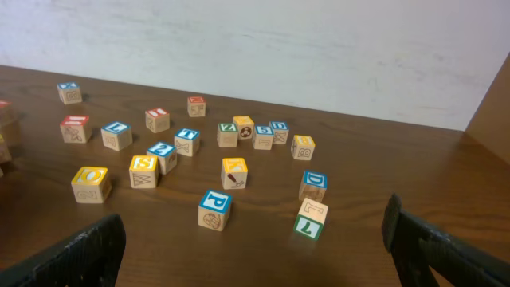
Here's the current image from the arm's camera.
To crop this photo so the cube at x=217, y=200 is cut out but the yellow block at x=89, y=176 stays in, which side should be trimmed: left or right?
Answer:
right
Starting your eye at the yellow block at x=89, y=176 in the image and moving it to the cube at x=217, y=200, does your gaze move left or right?
Answer:
right
